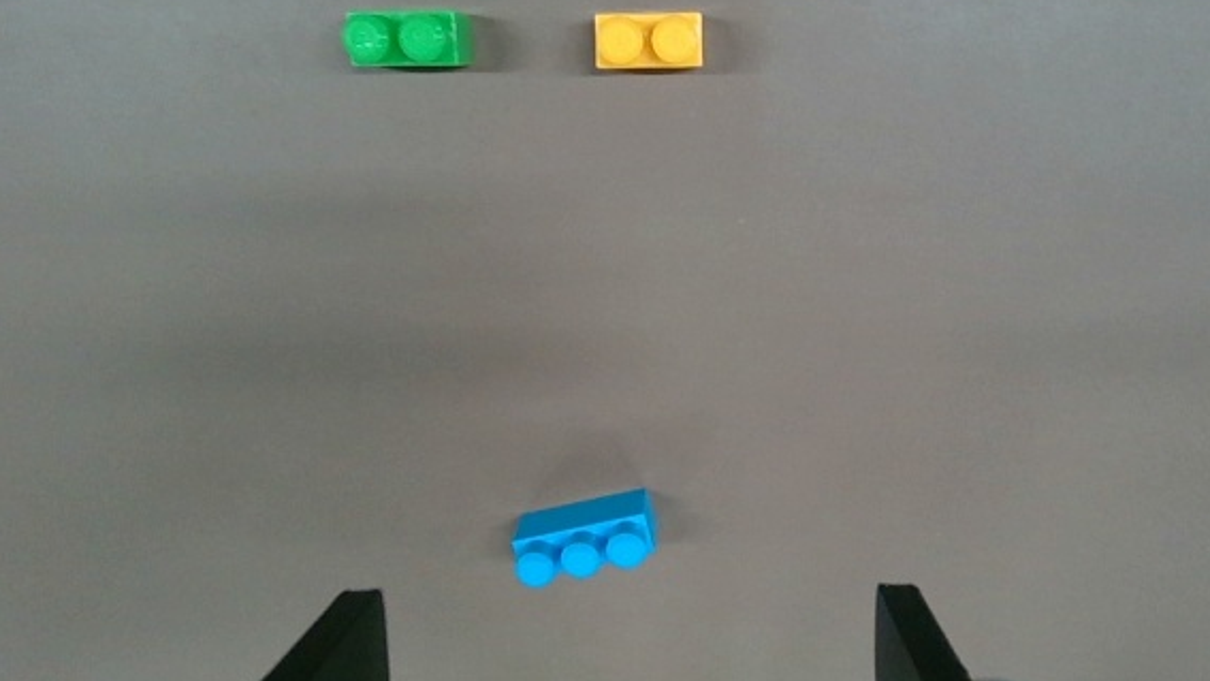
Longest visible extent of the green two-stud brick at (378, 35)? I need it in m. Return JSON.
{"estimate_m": 0.072}

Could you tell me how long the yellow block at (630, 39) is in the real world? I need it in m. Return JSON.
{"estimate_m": 0.060}

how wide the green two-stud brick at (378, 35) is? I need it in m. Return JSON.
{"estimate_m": 0.032}

